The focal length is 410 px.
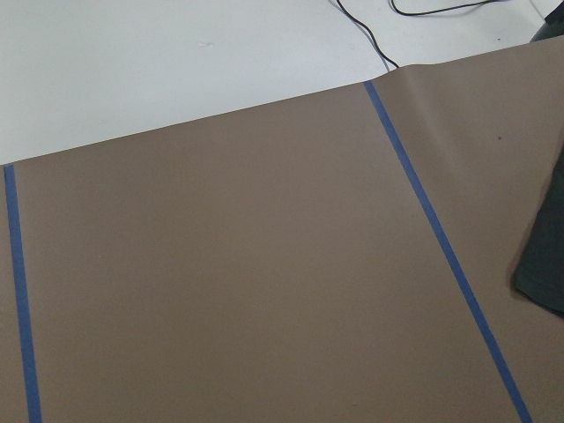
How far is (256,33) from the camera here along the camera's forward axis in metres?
0.635

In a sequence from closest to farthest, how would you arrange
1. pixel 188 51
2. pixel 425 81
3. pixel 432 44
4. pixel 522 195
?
1. pixel 522 195
2. pixel 425 81
3. pixel 188 51
4. pixel 432 44

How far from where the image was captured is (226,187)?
425 mm

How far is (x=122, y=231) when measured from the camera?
40.1 centimetres

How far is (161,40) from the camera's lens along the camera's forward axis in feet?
2.024

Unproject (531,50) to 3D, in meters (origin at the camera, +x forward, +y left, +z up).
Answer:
(0.520, -0.318, 0.208)

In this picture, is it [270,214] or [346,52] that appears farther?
[346,52]

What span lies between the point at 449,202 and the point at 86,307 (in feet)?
1.228

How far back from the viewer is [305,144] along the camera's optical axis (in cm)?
45.0

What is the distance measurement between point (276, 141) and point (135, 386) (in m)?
0.275

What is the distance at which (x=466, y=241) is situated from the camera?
1.379ft

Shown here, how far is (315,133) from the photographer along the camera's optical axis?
455mm

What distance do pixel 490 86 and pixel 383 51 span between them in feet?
0.654

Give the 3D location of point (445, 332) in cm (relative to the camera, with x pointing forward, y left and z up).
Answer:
(38.6, -15.3, -11.2)

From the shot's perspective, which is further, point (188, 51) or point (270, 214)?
point (188, 51)

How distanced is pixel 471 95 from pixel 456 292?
24.1 centimetres

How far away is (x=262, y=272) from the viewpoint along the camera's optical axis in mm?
395

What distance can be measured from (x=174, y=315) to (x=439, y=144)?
33.5cm

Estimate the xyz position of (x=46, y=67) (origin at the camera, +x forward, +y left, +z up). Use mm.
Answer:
(585, 338, 210)

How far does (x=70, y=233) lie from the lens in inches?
15.66

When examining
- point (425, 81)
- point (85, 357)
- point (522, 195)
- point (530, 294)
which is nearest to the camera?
point (85, 357)

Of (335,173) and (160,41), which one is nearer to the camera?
(335,173)

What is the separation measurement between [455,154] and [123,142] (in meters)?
0.362
